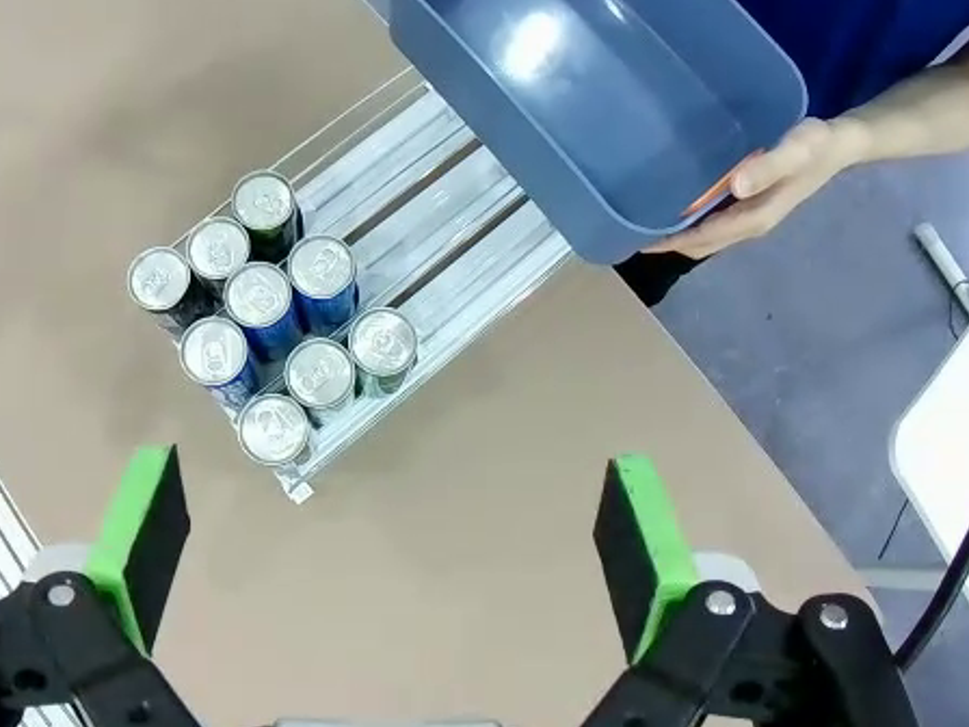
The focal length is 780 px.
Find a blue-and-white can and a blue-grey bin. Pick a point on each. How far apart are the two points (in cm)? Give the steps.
Blue-and-white can: at (321, 260), depth ≈ 59.0 cm
Blue-grey bin: at (589, 50), depth ≈ 58.2 cm
Offset across the image ≈ 26.6 cm
Depth offset = 59.0 - 58.2 = 0.8 cm
Distance = √(offset across the image² + depth offset²) = √(26.6² + 0.8²) = 26.6 cm
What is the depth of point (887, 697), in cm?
7.4
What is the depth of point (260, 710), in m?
0.604
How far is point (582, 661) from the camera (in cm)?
62.3
